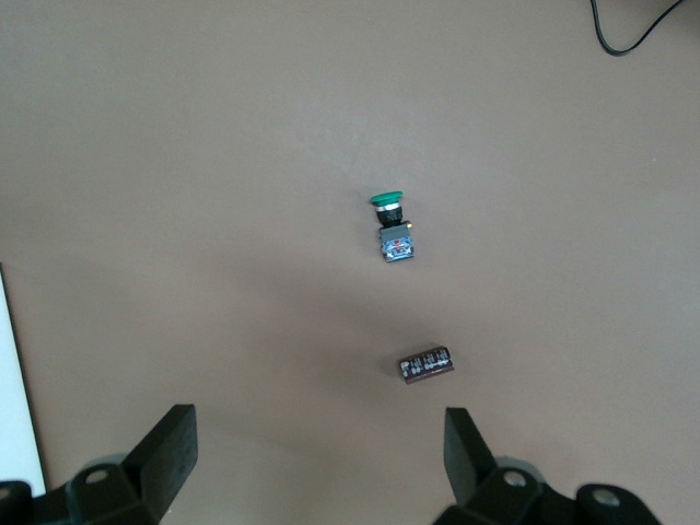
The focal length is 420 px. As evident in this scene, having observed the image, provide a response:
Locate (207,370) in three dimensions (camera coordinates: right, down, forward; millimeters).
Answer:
(-187, 137, 543)

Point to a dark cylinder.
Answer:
(427, 364)

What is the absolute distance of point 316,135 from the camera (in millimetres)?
503

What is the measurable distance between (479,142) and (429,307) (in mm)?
207

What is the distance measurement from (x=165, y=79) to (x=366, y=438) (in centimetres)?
50.9

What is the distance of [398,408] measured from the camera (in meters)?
0.542

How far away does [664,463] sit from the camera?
0.542 meters

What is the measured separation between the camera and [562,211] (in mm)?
506

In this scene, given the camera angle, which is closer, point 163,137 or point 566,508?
point 566,508

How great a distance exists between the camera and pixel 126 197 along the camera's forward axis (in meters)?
0.519

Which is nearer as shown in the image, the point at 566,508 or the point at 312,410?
the point at 566,508

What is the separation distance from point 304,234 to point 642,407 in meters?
0.481

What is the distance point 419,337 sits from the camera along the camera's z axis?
53.0 centimetres

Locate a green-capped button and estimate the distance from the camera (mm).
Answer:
[393, 229], 488 mm

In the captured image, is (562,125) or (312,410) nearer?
(562,125)

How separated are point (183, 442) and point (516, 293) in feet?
1.512

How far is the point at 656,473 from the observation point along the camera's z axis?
544 mm

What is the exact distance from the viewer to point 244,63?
1.623ft

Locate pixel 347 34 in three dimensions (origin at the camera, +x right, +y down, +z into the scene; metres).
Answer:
(-0.006, -0.266, 0.488)
